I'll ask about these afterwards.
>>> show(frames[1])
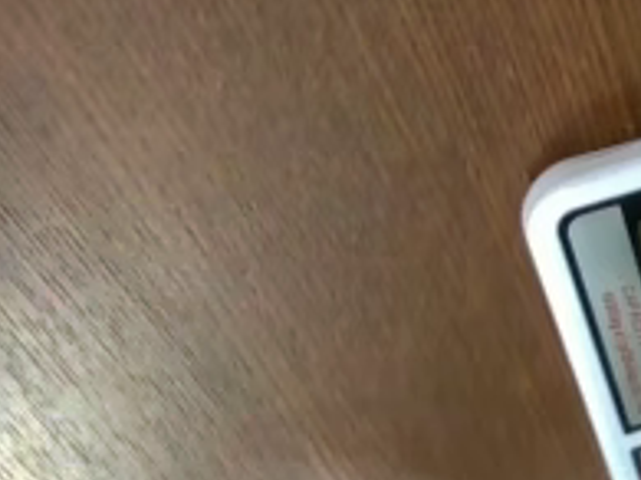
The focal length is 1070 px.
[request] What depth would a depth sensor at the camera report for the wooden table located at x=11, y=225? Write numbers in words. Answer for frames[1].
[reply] Nine inches
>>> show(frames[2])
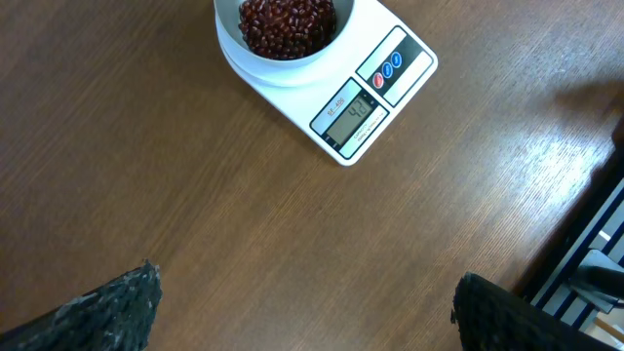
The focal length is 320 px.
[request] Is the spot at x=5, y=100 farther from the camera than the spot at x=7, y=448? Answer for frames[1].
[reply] No
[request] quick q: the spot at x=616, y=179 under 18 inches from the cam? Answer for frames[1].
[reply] Yes
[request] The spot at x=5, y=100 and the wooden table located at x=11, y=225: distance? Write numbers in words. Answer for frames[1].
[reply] One inch
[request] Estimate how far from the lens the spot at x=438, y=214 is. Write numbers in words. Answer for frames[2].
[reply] Thirteen inches
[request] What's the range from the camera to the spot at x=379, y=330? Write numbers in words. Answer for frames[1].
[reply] Ten inches
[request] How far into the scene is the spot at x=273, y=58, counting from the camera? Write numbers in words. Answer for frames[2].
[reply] Twelve inches
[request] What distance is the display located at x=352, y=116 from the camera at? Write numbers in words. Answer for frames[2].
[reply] Thirteen inches
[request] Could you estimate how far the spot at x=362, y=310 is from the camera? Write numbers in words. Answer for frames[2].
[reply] Thirteen inches
